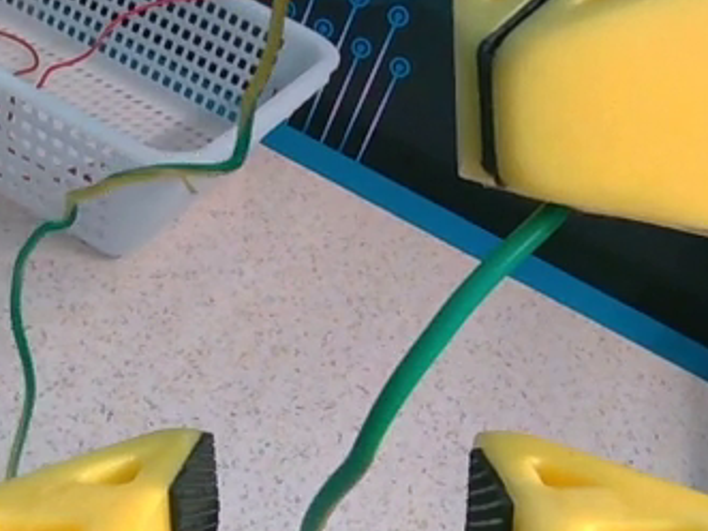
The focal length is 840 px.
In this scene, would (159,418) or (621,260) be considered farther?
(621,260)

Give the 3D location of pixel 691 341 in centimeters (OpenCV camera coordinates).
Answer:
(28.1, 6.2, 71.4)

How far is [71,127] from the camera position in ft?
1.41

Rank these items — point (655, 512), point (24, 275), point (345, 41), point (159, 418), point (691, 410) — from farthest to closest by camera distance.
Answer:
point (345, 41) → point (691, 410) → point (24, 275) → point (159, 418) → point (655, 512)

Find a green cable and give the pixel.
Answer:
[392,405]

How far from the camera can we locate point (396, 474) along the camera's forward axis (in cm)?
46.5

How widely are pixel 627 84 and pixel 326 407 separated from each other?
420 mm

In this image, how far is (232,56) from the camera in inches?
25.37

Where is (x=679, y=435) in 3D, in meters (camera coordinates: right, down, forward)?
(0.221, 0.114, 0.590)

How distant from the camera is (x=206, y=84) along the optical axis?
657 mm

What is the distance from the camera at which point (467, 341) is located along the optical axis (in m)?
0.58

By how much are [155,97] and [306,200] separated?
15.3 centimetres

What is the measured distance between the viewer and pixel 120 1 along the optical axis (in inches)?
25.67

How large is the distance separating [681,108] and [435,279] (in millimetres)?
552

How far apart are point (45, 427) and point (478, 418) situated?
0.835 ft

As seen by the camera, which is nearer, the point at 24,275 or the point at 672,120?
the point at 672,120

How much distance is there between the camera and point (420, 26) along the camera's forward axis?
66.6 centimetres

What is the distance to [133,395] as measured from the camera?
1.440 ft
